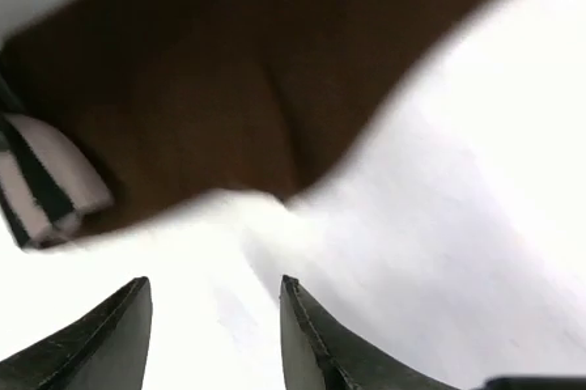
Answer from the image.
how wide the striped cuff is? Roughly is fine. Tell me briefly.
That'd be about 3 cm.

